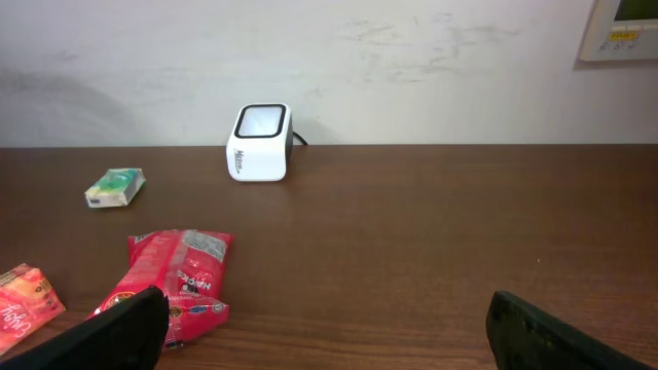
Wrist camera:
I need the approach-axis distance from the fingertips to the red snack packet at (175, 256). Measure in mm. 178
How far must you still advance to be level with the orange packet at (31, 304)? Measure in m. 0.141
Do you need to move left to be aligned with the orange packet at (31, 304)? Yes.
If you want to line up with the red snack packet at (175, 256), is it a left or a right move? left
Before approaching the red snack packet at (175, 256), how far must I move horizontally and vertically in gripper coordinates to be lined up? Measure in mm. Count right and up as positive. (-140, -117)
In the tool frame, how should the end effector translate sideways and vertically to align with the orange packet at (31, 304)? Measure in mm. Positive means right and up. (-254, -141)
